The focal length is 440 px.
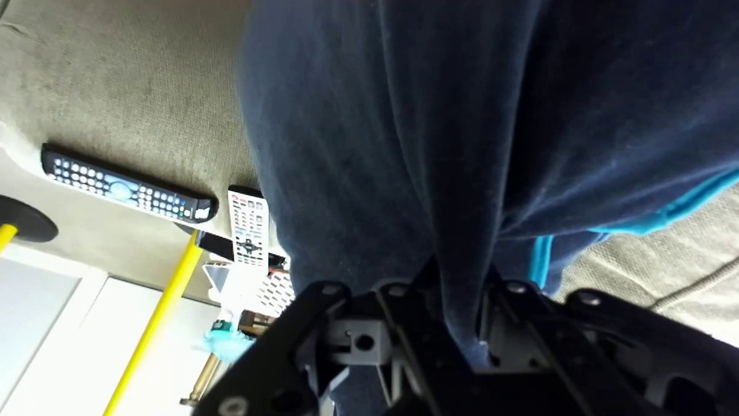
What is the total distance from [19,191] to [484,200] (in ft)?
7.701

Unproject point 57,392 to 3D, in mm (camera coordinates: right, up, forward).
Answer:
(-1520, -898, 2180)

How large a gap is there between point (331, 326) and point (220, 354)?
6.178ft

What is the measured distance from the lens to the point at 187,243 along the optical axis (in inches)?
79.23

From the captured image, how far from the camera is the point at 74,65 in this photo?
0.537m

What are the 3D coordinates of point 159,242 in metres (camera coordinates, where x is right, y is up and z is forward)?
(-0.974, -0.161, 2.068)

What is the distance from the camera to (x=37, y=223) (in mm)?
2081

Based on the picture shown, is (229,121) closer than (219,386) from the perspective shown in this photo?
No

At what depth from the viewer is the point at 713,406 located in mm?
93

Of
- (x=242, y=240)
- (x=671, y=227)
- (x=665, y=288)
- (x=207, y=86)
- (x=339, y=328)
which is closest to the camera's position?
(x=339, y=328)

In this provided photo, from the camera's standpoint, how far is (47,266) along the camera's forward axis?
2388mm

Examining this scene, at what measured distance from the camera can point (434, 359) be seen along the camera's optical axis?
0.091 meters

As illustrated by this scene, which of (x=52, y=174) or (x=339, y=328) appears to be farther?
(x=52, y=174)

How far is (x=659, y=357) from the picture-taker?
0.101 metres

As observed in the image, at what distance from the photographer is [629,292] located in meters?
0.418

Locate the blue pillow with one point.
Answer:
[374,144]

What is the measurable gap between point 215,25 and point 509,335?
0.584 m

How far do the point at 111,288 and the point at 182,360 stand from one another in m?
0.598
